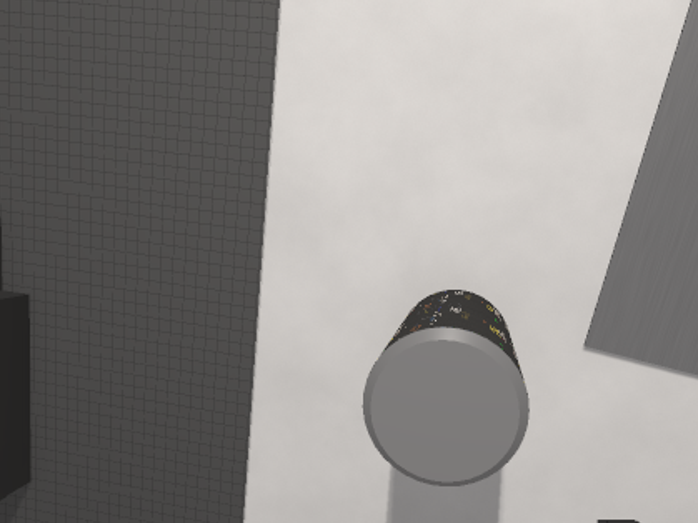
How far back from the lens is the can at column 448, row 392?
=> About 20.4cm.
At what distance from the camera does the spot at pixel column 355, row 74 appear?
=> About 32.5cm.
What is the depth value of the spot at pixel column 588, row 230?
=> About 30.2cm.
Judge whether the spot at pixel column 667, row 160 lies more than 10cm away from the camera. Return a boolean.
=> True
